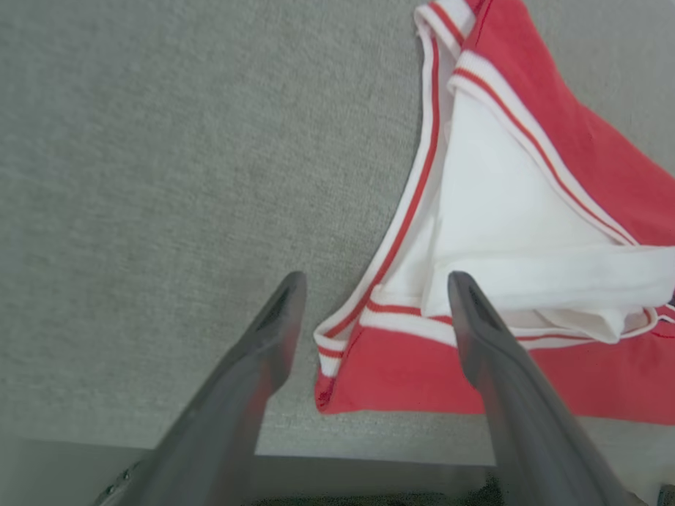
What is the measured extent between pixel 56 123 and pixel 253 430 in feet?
0.332

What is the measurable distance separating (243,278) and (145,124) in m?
0.056

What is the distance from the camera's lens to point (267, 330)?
85mm

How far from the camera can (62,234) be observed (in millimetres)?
106

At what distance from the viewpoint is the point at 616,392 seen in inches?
7.28

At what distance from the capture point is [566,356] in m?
0.171

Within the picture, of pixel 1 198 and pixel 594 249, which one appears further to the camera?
pixel 594 249

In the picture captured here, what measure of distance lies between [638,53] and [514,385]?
29.7 cm

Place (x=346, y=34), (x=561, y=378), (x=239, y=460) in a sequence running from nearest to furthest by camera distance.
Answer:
(x=239, y=460) → (x=346, y=34) → (x=561, y=378)

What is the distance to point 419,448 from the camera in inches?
6.02

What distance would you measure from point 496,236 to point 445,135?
0.048 metres

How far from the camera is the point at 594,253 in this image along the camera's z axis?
0.142 m

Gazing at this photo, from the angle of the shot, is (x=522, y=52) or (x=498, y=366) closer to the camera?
(x=498, y=366)

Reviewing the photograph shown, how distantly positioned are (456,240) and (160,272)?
105 millimetres

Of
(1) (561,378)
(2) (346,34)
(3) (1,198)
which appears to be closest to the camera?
(3) (1,198)

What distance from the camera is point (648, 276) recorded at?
0.146 metres

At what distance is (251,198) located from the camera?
0.121 meters

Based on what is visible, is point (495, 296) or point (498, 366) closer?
point (498, 366)

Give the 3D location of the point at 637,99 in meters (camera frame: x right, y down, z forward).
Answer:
(0.200, -0.103, 0.211)

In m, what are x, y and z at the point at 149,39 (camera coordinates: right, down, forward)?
(-0.059, -0.066, 0.112)

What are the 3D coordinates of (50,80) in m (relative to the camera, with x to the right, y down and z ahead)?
(-0.082, -0.049, 0.104)

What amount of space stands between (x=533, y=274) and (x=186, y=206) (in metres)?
0.131

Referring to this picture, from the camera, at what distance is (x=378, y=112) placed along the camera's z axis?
5.35 inches
